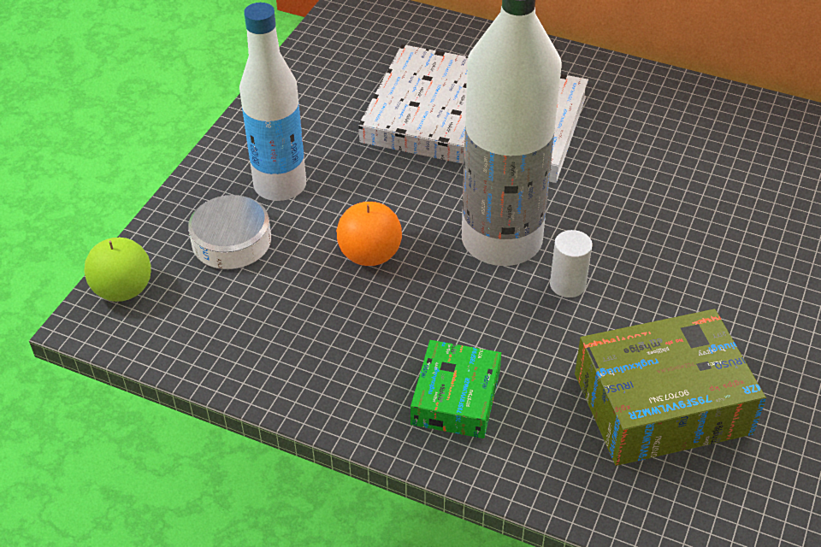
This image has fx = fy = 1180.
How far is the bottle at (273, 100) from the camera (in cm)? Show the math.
True span ≈ 5.8 cm
Opposite edges: (242, 105), (297, 98)
Span in pixels = √((297 − 242)² + (105 − 98)²) = 55 px
Depth = focal length × true span / span in pixels = 1180 × 5.8 / 55 = 124.4 cm
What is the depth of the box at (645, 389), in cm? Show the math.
True span ≈ 14.9 cm
Opposite edges: (587, 403), (747, 367)
Span in pixels = √((747 − 587)² + (403 − 367)²) = 164 px
Depth = focal length × true span / span in pixels = 1180 × 14.9 / 164 = 107.2 cm
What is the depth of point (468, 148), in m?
1.16
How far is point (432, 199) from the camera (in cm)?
131.5
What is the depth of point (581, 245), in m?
1.18
